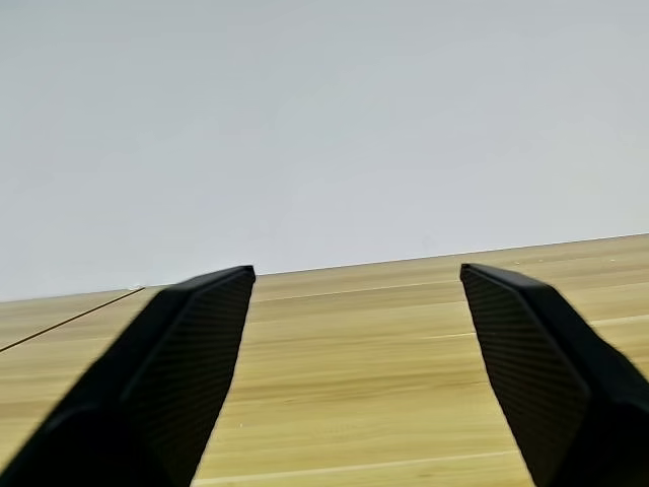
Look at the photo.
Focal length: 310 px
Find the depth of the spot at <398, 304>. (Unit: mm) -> 535mm
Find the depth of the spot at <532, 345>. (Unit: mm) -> 63mm
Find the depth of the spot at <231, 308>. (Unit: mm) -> 84mm
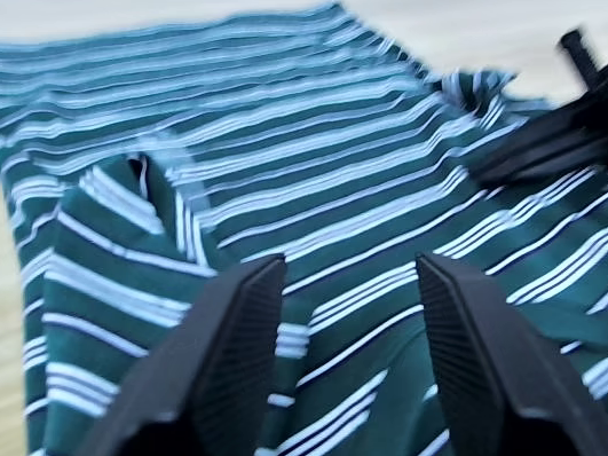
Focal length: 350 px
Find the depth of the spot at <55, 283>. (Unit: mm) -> 152mm
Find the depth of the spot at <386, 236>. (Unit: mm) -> 194mm
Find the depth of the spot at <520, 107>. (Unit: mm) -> 271mm
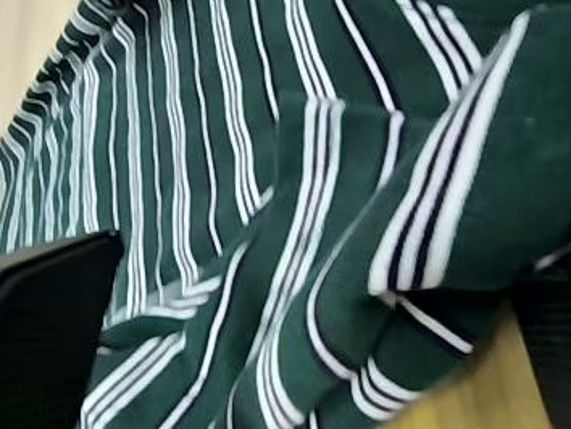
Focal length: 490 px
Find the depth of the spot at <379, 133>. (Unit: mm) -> 111mm
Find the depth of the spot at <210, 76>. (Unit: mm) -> 189mm
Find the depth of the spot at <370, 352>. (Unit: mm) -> 102mm
